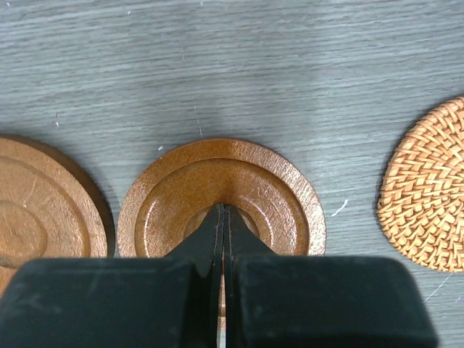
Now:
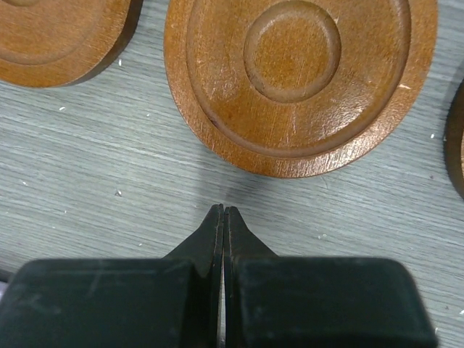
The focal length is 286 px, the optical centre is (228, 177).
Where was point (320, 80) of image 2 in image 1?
[40, 245]
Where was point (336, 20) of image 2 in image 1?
[25, 205]
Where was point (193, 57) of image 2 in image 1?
out of view
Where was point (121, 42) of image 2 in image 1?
out of view
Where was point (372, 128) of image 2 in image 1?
hidden
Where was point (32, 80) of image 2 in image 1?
out of view
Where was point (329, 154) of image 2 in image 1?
hidden
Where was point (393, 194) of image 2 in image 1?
hidden
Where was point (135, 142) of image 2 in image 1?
out of view
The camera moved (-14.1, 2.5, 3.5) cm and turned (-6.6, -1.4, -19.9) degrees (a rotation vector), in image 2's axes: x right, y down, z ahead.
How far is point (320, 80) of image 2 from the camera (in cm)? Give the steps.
Match in image 1: (40, 245)
Lens distortion: small
With the camera's turn undone = (40, 245) rotated by (6.6, 1.4, 19.9) degrees = (45, 146)
Disparity in x = 45 - 320 = -275 px
Pixels from centre = 45 - 228 = -183 px
Depth = (focal length * move right - pixels from centre * move ahead) / disparity = (286 * (-14.1) - (-183) * 3.5) / (-275) = (-4032.6 - (-640.5)) / (-275) = -3392.1 / (-275) = 12.3 cm
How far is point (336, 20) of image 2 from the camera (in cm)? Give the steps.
Match in image 1: (25, 205)
Lens distortion: small
With the camera's turn undone = (25, 205) rotated by (6.6, 1.4, 19.9) degrees = (42, 103)
Disparity in x = 42 - 336 = -294 px
Pixels from centre = 42 - 228 = -186 px
Depth = (focal length * move right - pixels from centre * move ahead) / disparity = (286 * (-14.1) - (-186) * 3.5) / (-294) = (-4032.6 - (-651)) / (-294) = -3381.6 / (-294) = 11.5 cm
